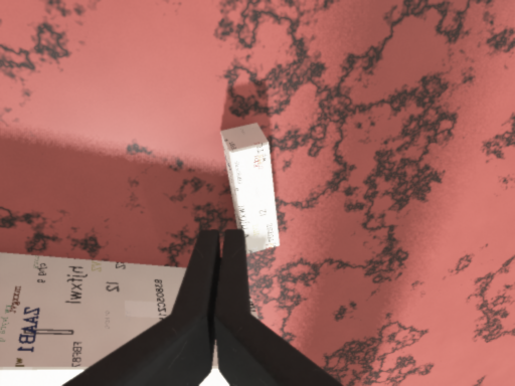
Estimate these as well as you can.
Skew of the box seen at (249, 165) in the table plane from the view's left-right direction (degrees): 84
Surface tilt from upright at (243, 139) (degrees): 0
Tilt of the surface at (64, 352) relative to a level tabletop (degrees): 90
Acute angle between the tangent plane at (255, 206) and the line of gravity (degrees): 90
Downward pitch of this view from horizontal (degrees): 52
